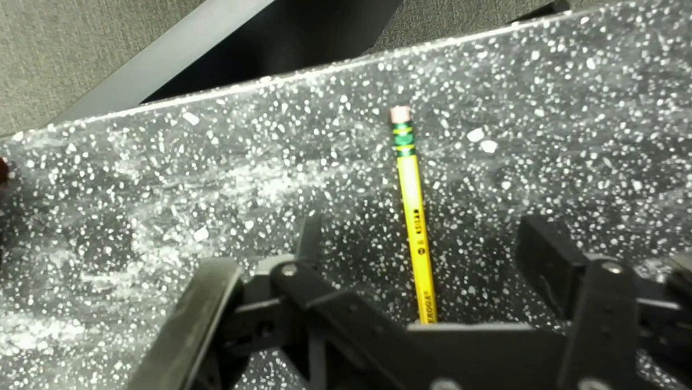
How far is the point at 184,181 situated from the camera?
0.564 feet

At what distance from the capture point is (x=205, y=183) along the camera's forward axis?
17.2cm

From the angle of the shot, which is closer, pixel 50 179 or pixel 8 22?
pixel 50 179

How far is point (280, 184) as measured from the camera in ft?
0.56

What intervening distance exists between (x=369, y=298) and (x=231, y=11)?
0.15 metres

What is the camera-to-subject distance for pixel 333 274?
0.12 meters

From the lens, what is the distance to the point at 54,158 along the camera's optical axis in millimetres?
172

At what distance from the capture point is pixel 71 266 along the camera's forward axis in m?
0.18

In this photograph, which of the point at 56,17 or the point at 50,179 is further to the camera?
the point at 56,17

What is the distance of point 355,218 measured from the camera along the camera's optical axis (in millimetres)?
174

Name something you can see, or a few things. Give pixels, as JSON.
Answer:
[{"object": "green band", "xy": [403, 139]}]

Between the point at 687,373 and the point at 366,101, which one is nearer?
the point at 687,373

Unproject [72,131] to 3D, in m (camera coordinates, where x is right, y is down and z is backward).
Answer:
(-0.111, -0.026, -0.169)

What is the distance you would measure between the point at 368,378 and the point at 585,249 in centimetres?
13.4

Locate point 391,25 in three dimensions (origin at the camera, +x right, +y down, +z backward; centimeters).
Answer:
(10.9, -40.2, -98.1)

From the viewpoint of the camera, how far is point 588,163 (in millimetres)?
169

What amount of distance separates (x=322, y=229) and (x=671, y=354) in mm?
121

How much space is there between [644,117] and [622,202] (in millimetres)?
35
